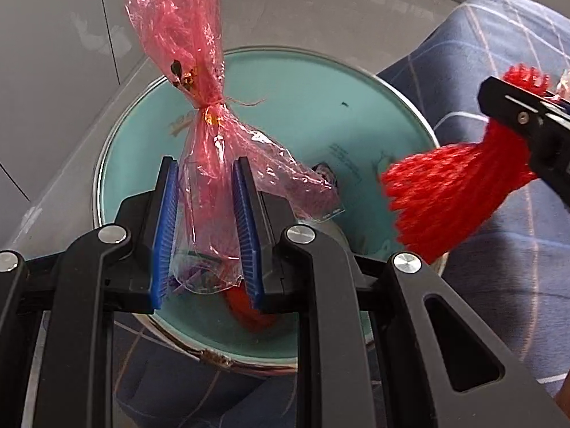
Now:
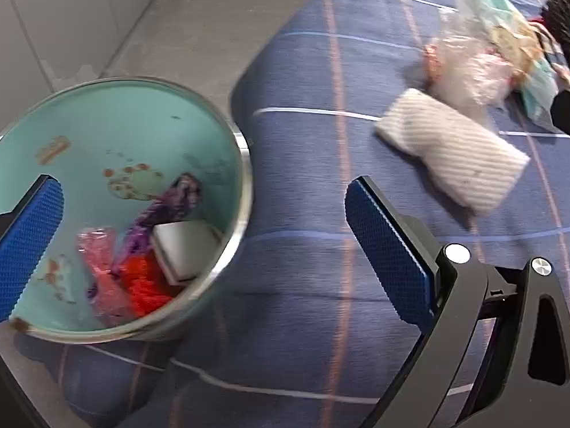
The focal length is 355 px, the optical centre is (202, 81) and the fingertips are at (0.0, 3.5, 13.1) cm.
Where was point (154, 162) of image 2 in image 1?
[290, 146]
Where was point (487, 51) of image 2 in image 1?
out of view
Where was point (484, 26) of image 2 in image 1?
out of view
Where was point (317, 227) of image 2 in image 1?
[515, 229]
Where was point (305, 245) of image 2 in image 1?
[511, 246]
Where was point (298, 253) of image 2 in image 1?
[507, 253]
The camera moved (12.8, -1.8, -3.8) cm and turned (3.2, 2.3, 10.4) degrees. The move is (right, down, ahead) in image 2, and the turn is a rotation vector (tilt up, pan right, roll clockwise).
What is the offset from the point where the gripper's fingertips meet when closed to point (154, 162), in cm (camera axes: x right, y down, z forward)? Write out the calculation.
Match in image 1: (290, 146)
Lens distortion: small
Corrected for the turn = (290, 146) rotated by (-3.2, -2.3, -10.4) degrees = (288, 150)
Parallax in x = 288 - 154 = 134 px
Pixels from centre = 288 - 202 = 86 px
Depth = (focal length * move right - pixels from centre * move ahead) / parallax = (355 * 12.8 - 86 * (-3.8)) / 134 = (4544 - (-326.8)) / 134 = 4870.8 / 134 = 36.3 cm
Right of the camera = (x - centre x) * depth / focal length = (154 - 202) * 36.3 / 355 = -4.9 cm
Down from the camera = (y - centre y) * depth / focal length = (162 - 81) * 36.3 / 355 = 8.3 cm
From the fingertips = (right, down, depth) - fingertips = (-4.9, 8.3, 36.3) - (0.0, 3.5, 13.1) = (-4.9, 4.8, 23.2) cm
Between the fingers? no
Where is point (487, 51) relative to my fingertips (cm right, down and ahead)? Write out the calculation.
Match in image 1: out of view, so can't triangulate
Estimated depth ≈ 19.7 cm
Right of the camera ≈ 20.9 cm
Down from the camera ≈ -2.2 cm
From the fingertips = (right, down, depth) - fingertips = (20.9, -2.2, 19.7) - (0.0, 3.5, 13.1) = (20.9, -5.7, 6.6) cm
Between the fingers? no
